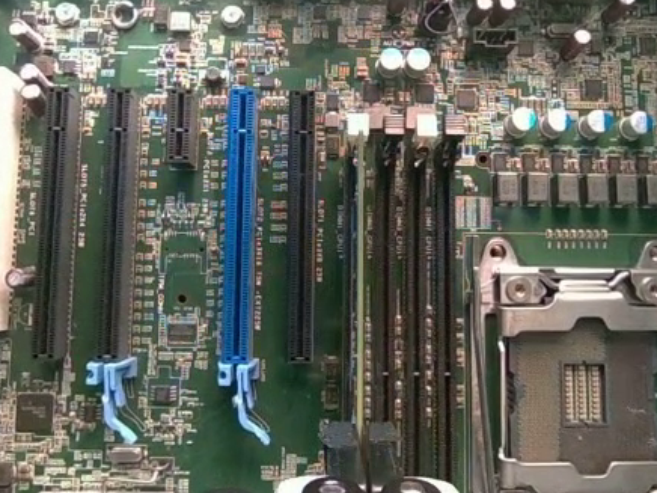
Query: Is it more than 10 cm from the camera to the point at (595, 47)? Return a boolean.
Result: true
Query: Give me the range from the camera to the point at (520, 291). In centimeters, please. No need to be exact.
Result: 20 cm
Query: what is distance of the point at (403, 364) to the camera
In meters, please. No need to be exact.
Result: 0.20 m
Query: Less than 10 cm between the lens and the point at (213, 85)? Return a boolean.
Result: false
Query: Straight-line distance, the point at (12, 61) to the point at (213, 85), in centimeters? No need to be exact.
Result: 7 cm
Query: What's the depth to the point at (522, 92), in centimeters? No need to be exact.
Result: 21 cm
